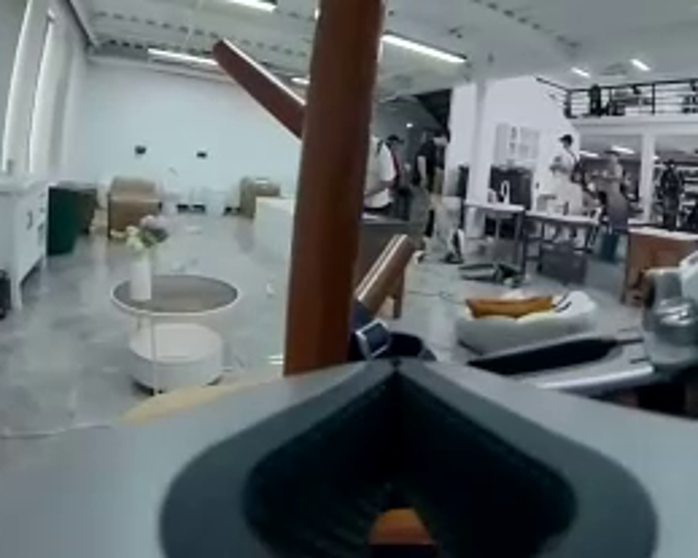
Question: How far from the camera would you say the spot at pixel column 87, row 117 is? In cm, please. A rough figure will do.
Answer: Estimated at 423 cm.

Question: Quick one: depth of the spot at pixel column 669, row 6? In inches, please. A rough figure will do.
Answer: I'd estimate 94 in.

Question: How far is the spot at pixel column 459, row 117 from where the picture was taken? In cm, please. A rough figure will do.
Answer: The camera is 421 cm from the spot at pixel column 459, row 117.

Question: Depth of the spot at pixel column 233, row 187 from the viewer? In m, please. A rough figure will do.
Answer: Roughly 5.23 m from the viewpoint.

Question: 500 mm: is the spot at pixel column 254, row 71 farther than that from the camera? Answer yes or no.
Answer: no

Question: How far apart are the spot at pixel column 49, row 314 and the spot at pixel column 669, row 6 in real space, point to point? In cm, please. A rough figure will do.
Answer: About 532 cm apart.

